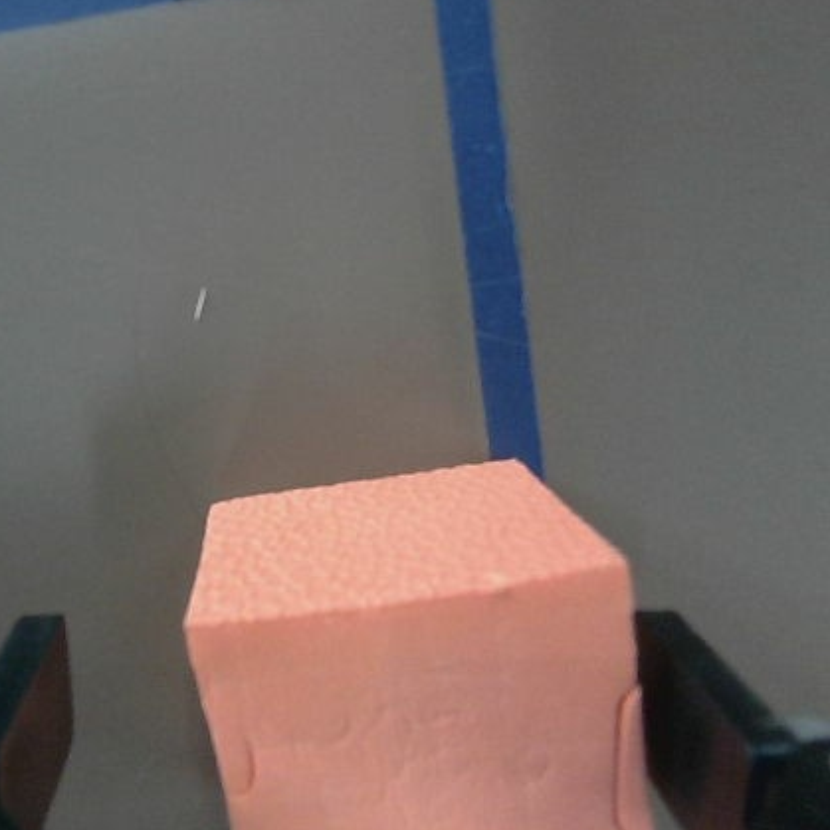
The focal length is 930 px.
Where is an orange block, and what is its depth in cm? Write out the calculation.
Location: (413, 650)
Edge pixels: (207, 715), (635, 671)
Apparent size = √((635 − 207)² + (715 − 671)²) = 430 px
Actual size ≈ 5.6 cm
Distance from the camera = focal length × actual size ÷ apparent size = 930 × 5.6 ÷ 430 = 12.1 cm
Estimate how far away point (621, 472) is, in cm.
17.9
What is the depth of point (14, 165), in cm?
16.9
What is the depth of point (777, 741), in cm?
10.8
